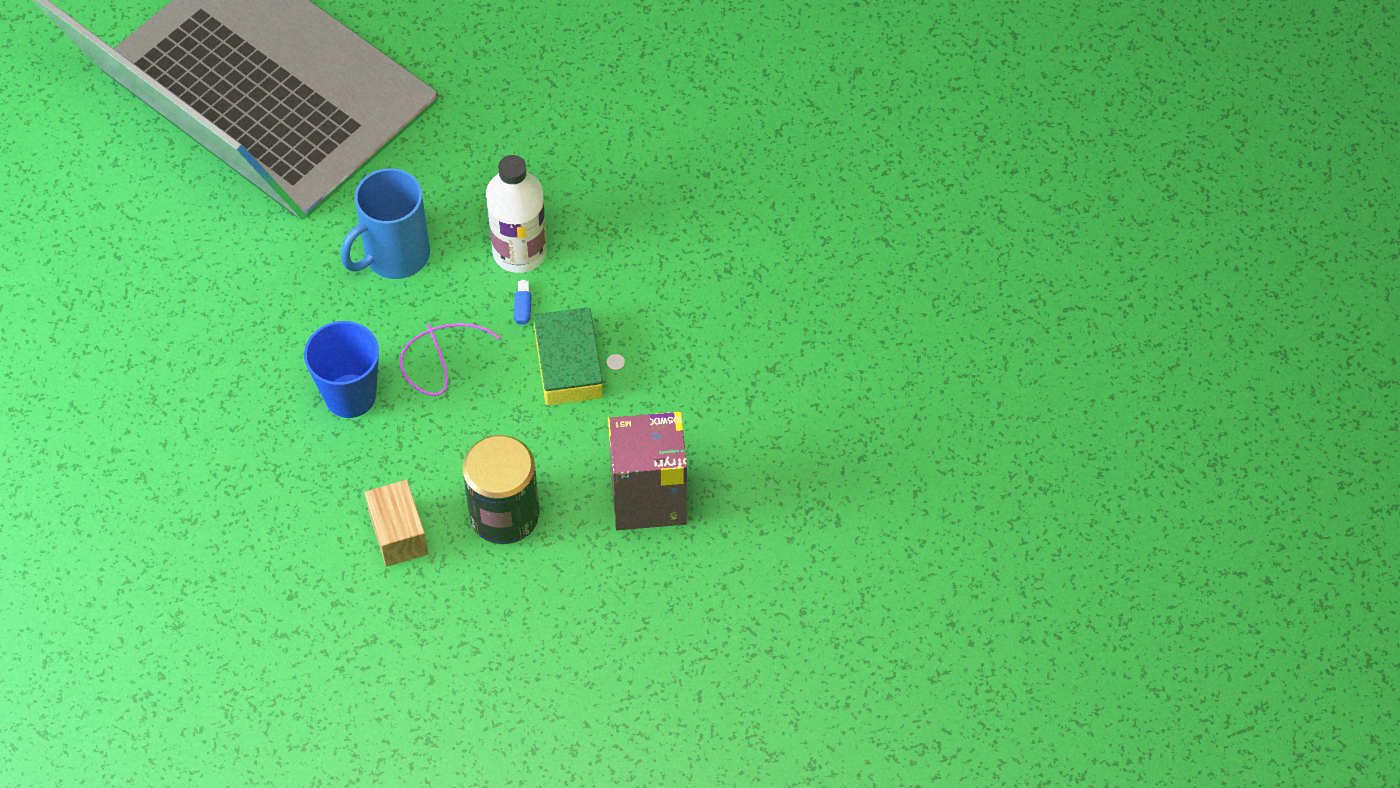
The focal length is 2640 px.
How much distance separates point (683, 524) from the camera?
278.2 centimetres

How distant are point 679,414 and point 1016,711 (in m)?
0.457

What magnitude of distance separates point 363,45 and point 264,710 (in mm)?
843

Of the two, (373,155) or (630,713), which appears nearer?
(630,713)

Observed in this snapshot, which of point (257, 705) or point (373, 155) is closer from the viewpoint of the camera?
point (257, 705)

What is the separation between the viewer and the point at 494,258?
9.687 ft

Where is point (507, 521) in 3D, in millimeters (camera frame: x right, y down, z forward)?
(-199, 132, 2723)

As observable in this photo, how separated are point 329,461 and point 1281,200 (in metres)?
1.113

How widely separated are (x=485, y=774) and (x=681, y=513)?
34.4 cm

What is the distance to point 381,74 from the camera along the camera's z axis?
3.070 meters

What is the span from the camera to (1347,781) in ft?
8.661

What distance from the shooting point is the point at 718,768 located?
104.04 inches

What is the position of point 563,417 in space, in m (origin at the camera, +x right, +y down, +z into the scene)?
(-0.148, 0.025, 2.849)

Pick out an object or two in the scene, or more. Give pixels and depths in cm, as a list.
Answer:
- block [396,523]: 272.6 cm

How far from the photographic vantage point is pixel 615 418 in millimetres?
2705

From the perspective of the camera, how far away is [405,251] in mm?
2898

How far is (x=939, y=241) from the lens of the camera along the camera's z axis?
9.745 ft
